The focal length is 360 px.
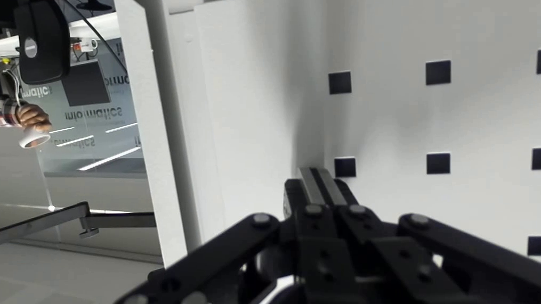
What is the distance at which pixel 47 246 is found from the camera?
4136 mm

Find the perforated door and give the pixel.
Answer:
[386, 121]

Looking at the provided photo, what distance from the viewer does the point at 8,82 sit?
3.579 metres

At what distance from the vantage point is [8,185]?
445.3 centimetres

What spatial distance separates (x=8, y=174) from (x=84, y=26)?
3143 mm

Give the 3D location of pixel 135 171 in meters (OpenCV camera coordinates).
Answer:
(-1.412, 0.207, 3.719)

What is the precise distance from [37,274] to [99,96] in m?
1.679

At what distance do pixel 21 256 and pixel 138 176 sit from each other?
1.456 metres

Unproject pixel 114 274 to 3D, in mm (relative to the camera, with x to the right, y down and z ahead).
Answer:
(-1435, 1136, 3273)

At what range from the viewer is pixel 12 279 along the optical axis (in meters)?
2.857

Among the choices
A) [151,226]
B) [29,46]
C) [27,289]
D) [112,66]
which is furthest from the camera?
[112,66]

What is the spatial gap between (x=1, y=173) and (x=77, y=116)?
66.89 inches

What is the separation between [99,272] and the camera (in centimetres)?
331.3

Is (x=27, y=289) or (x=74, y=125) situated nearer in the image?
(x=27, y=289)

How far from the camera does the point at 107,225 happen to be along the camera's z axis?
722mm

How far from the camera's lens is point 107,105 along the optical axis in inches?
138.97

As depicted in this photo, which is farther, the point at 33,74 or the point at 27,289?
the point at 27,289

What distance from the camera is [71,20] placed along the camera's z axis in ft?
7.655
